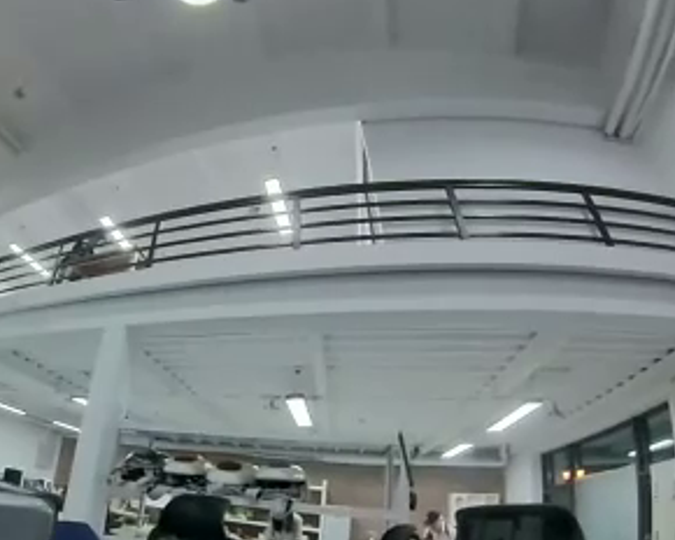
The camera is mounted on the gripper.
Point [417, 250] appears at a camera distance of 2.654 metres.
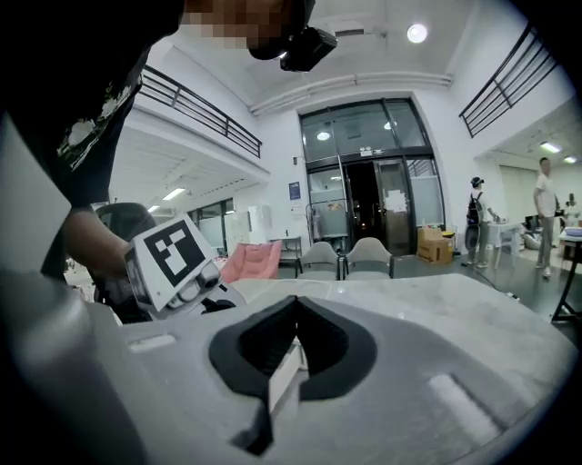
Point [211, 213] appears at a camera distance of 4.860 metres.
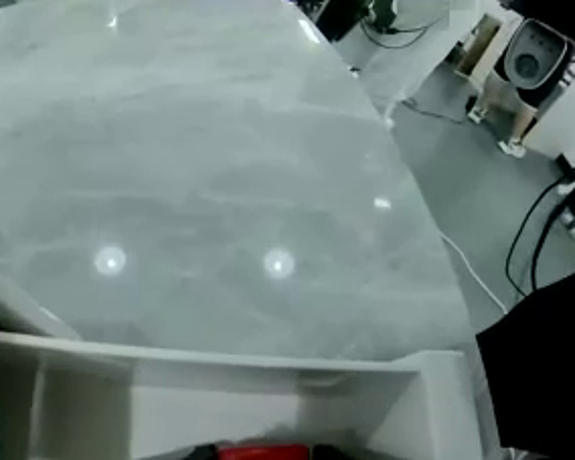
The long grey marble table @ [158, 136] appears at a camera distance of 0.226 metres.
